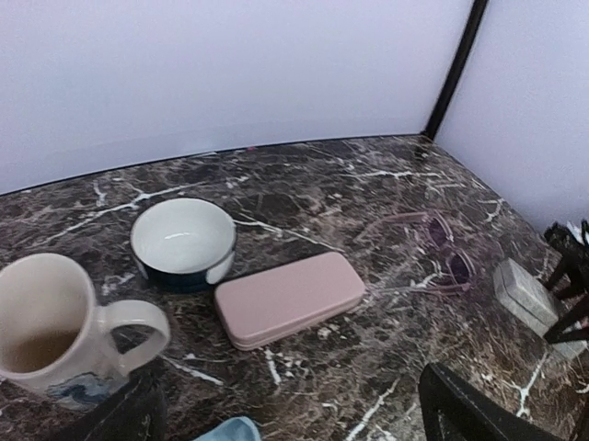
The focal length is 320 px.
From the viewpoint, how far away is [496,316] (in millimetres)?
380

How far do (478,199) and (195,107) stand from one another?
2.005 ft

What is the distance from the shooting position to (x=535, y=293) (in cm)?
27.2

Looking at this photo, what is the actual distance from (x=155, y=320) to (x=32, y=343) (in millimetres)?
123

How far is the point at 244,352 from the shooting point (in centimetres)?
29.8

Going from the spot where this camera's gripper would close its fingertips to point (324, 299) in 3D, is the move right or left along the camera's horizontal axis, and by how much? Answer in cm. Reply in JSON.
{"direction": "right", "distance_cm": 3.8}

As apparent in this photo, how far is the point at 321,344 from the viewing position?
0.319 metres

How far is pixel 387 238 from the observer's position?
18.31 inches

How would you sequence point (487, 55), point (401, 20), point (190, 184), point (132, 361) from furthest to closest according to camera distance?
point (487, 55) > point (401, 20) > point (190, 184) > point (132, 361)

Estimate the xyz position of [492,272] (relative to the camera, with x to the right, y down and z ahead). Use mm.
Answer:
(346, 85, 449)

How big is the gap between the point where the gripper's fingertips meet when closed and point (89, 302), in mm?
140

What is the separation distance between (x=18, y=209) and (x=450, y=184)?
0.826 m

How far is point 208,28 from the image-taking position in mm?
415

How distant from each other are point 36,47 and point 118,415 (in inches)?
19.09

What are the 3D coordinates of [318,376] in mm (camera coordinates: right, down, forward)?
(32, 156, 291)

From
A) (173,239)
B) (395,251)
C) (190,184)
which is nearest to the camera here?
(173,239)

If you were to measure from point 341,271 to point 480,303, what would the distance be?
234 mm

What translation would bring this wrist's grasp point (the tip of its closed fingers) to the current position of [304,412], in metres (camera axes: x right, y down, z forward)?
(0.014, 0.126, 0.169)

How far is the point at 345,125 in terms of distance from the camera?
2.317 feet

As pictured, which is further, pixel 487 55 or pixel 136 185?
pixel 487 55

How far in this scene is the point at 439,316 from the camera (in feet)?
1.209

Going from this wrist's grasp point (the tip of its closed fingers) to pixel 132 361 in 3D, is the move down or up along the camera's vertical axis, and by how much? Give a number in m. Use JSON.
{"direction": "down", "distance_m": 0.060}

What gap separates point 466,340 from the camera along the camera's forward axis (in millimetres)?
344

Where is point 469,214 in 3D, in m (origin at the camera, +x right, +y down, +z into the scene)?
(0.369, -0.014, 0.565)

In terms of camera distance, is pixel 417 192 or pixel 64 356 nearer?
pixel 64 356

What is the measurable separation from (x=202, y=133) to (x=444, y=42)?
2.121ft
